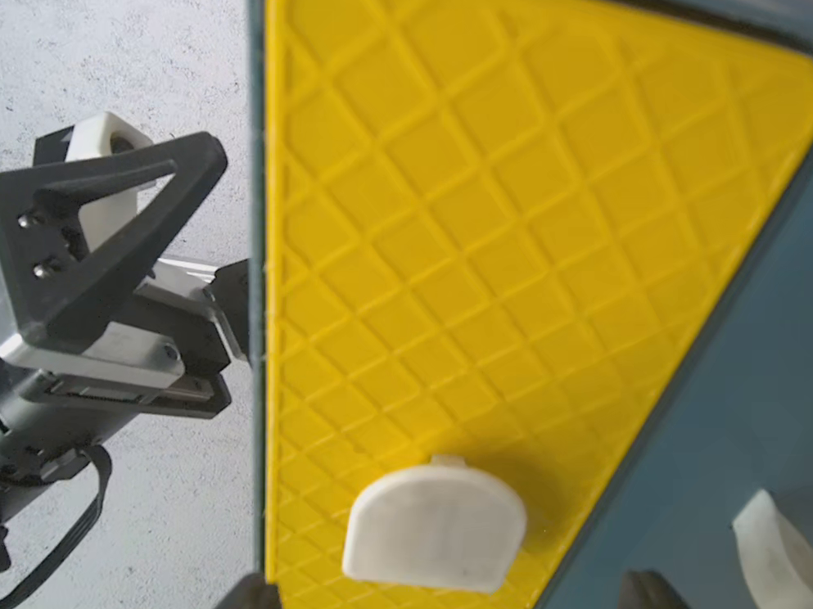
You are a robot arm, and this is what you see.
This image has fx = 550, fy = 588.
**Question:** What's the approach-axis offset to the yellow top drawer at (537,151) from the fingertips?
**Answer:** The yellow top drawer at (537,151): 0.9 centimeters.

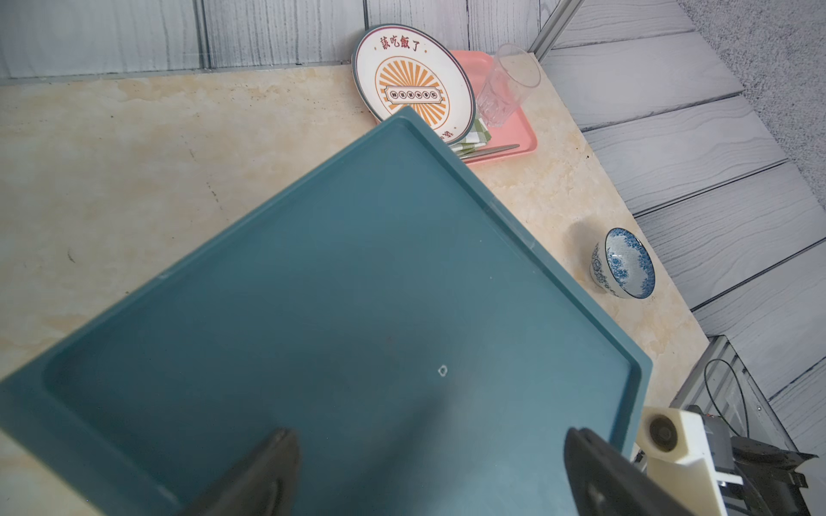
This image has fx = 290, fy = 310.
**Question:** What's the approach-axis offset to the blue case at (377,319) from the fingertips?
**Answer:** The blue case at (377,319): 3.9 centimeters.

